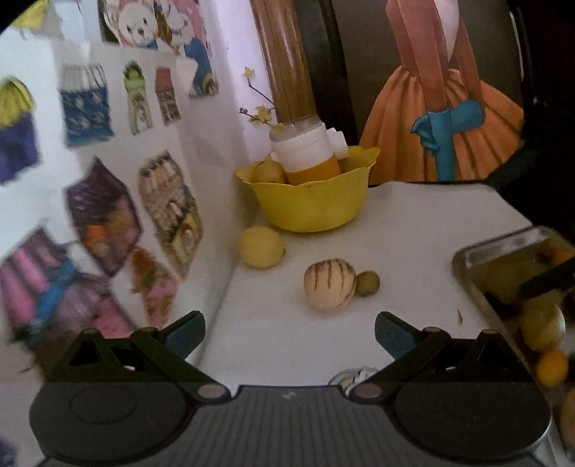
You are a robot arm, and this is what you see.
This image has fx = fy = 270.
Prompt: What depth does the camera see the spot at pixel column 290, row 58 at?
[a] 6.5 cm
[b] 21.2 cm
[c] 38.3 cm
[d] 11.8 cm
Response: [c]

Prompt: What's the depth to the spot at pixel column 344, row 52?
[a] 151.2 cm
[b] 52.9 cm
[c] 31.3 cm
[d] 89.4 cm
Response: [b]

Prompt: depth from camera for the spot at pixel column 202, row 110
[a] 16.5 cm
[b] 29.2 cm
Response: [b]

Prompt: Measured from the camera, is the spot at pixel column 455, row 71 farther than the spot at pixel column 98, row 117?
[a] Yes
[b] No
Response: [a]

